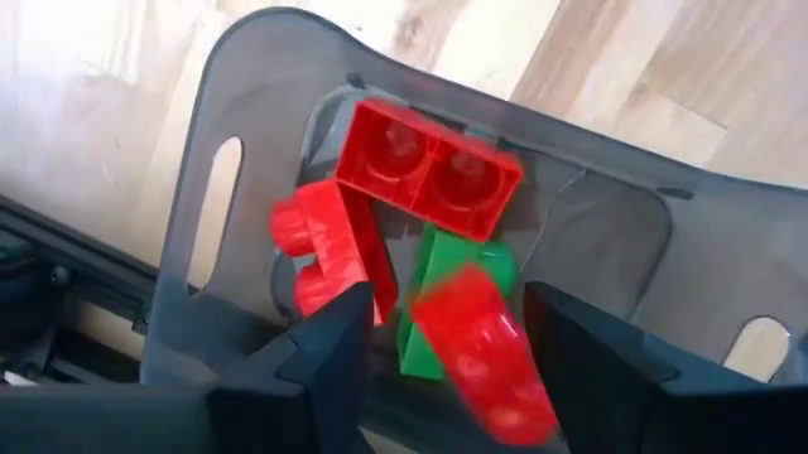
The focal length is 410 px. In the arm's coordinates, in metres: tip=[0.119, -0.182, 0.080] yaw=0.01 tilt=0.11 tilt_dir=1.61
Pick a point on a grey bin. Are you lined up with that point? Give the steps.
Grey bin: pixel (594, 240)
Where the gripper would land: (434, 251)
Gap right in the image ~ 0.079 m
Gap up in the image ~ -0.006 m, after correcting for the viewing angle (in raw pixels, the point is above the landing spot)
Image right, in the arm's axes = (cos(yaw), sin(yaw)) = (cos(0.01), sin(0.01)) = (1.000, 0.010)
Image up, in the arm's axes = (-sin(yaw), cos(yaw)) = (-0.010, 1.000)
Move = gap right * image right + gap up * image up = 0.079 * (1.000, 0.010) + (-0.006) * (-0.010, 1.000) = (0.079, -0.005) m
Goal = tip + move = (0.119, -0.182) + (0.079, -0.005) = (0.198, -0.187) m
Distance to move = sqrt(0.079**2 + (-0.005)**2) = 0.079 m
Lined up (within 0.02 m)? 0.079 >= 0.02, so no
